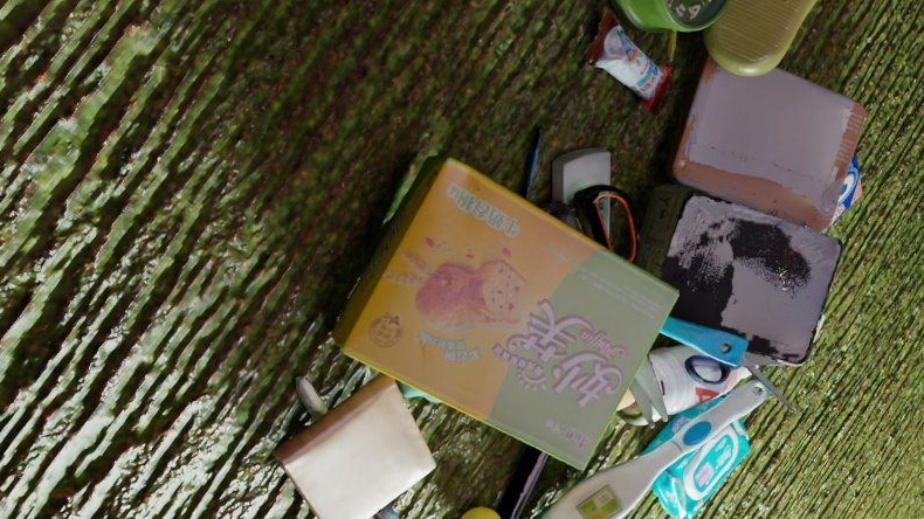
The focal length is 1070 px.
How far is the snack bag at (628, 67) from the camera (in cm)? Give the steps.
Endpoints: (596, 36), (667, 92)
Actual size: about 7.6 cm
Size in the image = sqrt((667 - 596)^2 + (92 - 36)^2) = 90 px
Depth = focal length * actual size / size in the image = 1070 * 7.6 / 90 = 90.4 cm
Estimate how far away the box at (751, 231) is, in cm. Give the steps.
Endpoints: (824, 88), (749, 361)
Actual size: about 26.2 cm
Size in the image = sqrt((824 - 749)^2 + (361 - 88)^2) = 283 px
Depth = focal length * actual size / size in the image = 1070 * 26.2 / 283 = 99.1 cm
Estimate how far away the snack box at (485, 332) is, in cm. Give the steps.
Endpoints: (378, 245), (630, 381)
Actual size: about 21.3 cm
Size in the image = sqrt((630 - 378)^2 + (381 - 245)^2) = 286 px
Depth = focal length * actual size / size in the image = 1070 * 21.3 / 286 = 79.7 cm
